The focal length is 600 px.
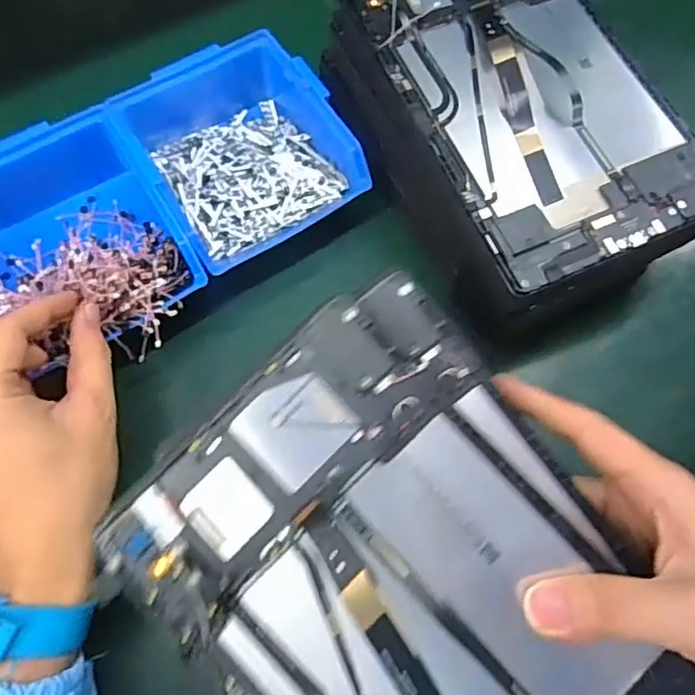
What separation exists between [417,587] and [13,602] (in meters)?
0.173

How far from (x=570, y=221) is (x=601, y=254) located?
0.079 ft

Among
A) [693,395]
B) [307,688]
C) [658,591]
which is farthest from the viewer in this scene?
[693,395]

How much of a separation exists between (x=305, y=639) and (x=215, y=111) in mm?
352

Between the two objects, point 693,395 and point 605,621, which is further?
point 693,395

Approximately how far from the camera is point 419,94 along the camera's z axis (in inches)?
13.17

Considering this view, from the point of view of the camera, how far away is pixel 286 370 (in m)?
0.270

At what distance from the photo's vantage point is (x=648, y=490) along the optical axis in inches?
10.50

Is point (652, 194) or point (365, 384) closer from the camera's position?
point (365, 384)

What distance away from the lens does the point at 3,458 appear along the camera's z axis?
0.274 metres

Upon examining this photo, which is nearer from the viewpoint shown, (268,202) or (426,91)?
(426,91)

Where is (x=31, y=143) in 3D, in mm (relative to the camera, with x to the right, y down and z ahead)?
(-196, -128, 376)

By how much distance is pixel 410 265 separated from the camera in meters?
0.414

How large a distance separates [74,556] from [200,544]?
0.205 ft

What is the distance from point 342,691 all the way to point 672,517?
0.157 m

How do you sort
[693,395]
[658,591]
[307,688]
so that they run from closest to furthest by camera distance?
[658,591], [307,688], [693,395]

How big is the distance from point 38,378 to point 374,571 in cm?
21.0

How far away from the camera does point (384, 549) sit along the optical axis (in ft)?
0.864

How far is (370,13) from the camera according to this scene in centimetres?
35.0

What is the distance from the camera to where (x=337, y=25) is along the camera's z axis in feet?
1.239

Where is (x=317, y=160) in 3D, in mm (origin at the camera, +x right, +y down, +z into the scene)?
(-21, -133, 417)

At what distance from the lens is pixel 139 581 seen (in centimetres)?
27.2

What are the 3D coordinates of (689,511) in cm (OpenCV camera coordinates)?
(14.8, 7.0, 25.9)
